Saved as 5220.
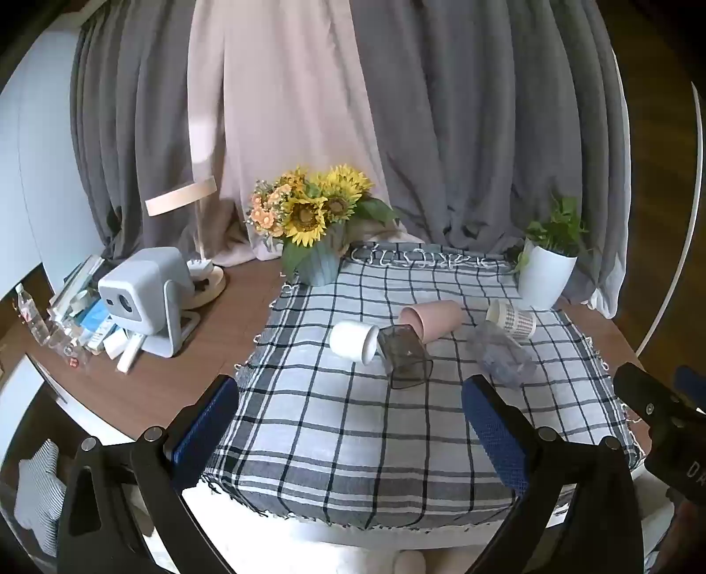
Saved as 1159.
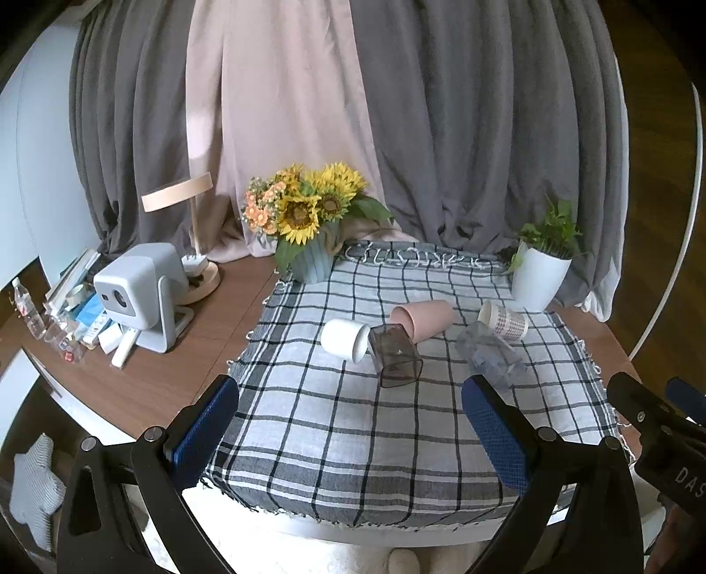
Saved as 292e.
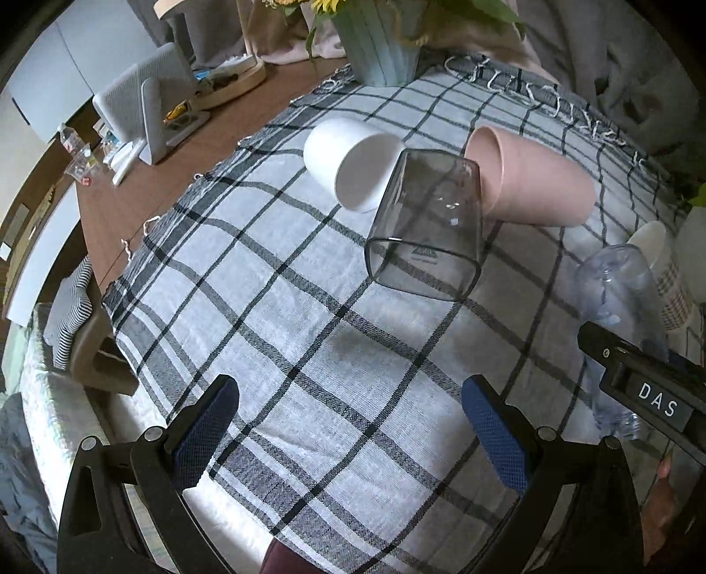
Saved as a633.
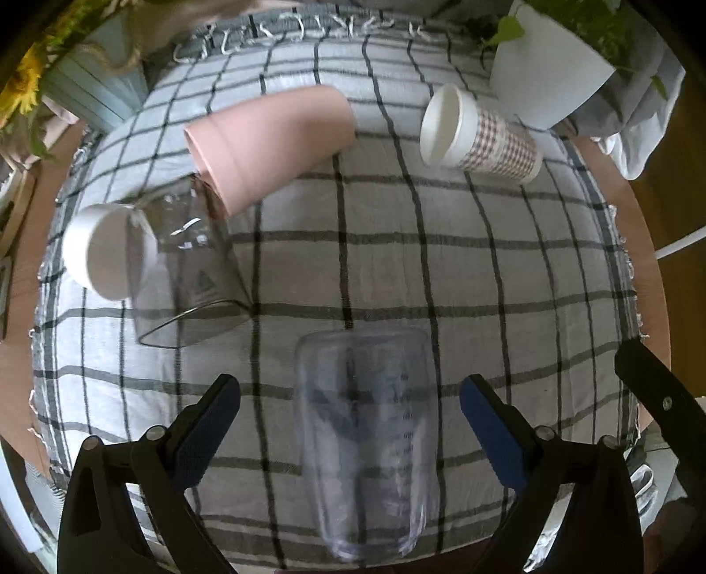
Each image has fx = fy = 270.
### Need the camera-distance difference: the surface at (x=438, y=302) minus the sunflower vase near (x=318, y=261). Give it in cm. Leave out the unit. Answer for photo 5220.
-13.1

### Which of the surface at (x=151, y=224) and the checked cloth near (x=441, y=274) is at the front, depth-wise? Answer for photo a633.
surface at (x=151, y=224)

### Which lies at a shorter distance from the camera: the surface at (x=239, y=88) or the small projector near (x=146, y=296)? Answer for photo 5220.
small projector near (x=146, y=296)

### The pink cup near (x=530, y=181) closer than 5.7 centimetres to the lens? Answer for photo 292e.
Nope

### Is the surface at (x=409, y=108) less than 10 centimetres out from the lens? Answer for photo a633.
Nope

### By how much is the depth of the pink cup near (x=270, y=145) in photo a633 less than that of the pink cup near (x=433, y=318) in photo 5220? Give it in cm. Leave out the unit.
30.7

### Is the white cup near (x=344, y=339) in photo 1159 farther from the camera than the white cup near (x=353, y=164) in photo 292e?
Yep

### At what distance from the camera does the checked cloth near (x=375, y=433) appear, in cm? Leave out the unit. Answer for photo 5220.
33.8

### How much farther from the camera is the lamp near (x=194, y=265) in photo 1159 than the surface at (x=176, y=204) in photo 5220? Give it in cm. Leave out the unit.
17.2

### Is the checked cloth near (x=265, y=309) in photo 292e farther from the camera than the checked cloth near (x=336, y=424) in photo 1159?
Nope

